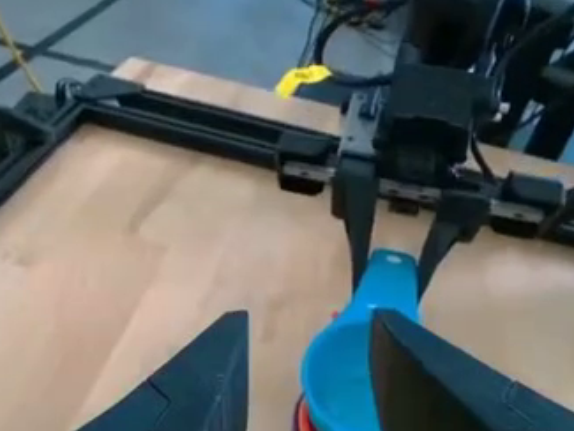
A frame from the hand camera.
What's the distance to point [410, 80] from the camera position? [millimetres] about 343 millimetres
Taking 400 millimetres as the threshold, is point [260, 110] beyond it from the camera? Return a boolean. true
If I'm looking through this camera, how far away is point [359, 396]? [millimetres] about 295 millimetres
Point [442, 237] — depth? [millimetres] about 351 millimetres
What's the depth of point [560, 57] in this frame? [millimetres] about 804 millimetres
